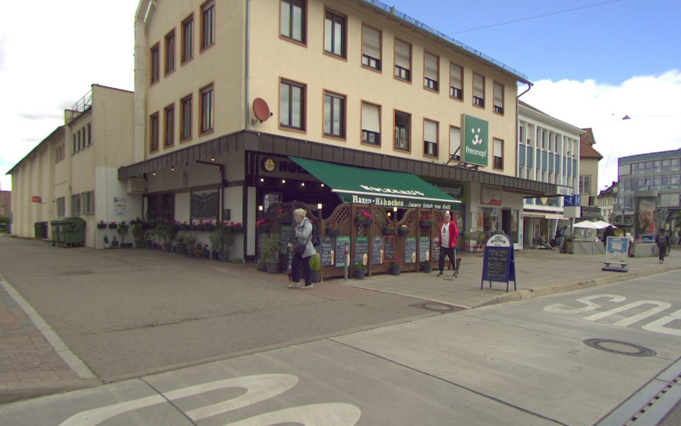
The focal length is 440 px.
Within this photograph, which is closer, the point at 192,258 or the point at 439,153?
the point at 192,258

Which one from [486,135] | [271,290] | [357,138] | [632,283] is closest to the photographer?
[271,290]

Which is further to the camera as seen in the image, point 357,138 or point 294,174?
point 357,138

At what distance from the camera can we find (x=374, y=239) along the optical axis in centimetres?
1204

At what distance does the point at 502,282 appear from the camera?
36.0ft

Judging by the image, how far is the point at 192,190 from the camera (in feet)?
54.2

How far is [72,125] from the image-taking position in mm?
23444

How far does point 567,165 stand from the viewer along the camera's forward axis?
3886 cm

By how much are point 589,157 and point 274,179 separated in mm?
39568

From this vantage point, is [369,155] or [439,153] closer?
[369,155]

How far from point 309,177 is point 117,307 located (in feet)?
31.1

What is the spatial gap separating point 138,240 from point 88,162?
468 centimetres

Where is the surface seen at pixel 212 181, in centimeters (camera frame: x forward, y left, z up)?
(1549, 456, 110)

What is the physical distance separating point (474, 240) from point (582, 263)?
19.1 ft

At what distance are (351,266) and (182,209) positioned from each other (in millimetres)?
8978

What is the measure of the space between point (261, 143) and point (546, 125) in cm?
3016

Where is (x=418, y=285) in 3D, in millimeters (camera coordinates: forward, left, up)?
(10235, -1763, -1600)

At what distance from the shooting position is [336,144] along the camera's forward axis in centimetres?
1398

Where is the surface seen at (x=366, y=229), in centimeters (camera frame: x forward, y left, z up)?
(1180, -68, -42)

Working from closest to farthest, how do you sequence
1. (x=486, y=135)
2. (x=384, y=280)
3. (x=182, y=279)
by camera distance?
1. (x=182, y=279)
2. (x=384, y=280)
3. (x=486, y=135)

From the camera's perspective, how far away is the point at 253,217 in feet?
45.7

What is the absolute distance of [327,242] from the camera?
35.7 feet

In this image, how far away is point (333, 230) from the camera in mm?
10859
